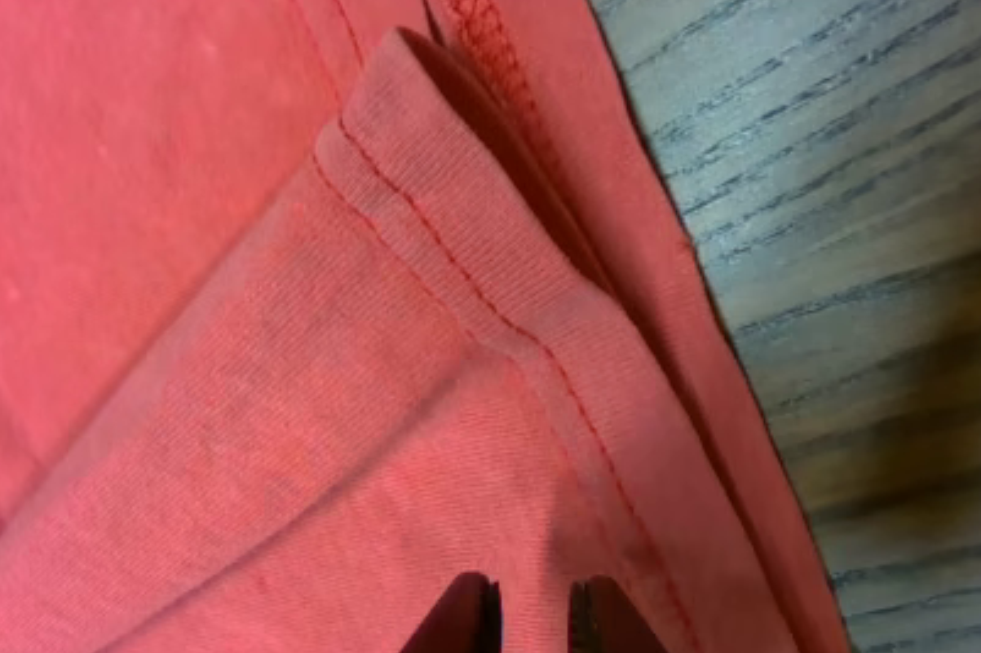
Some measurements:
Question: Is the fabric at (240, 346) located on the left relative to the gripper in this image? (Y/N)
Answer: Y

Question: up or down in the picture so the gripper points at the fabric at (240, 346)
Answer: Up

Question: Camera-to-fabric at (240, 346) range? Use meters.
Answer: 0.119 metres

